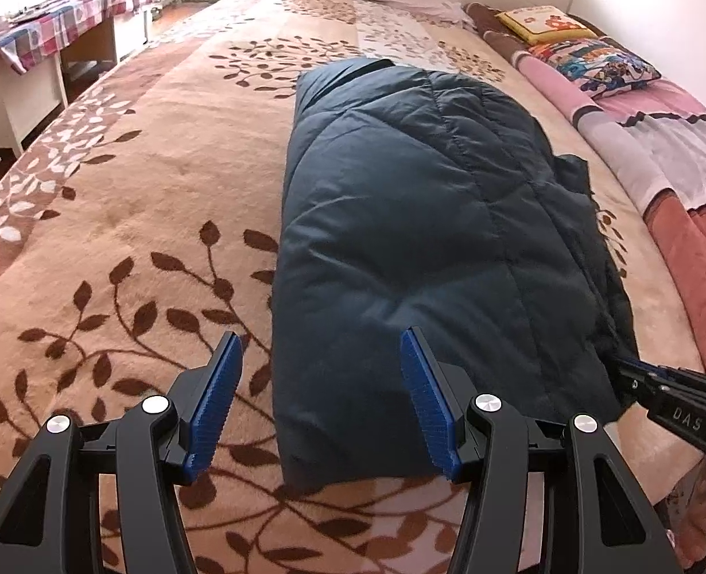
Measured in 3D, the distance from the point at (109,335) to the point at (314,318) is 159 mm.
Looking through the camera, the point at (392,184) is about 179 mm away.
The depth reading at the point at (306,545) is 168 mm.
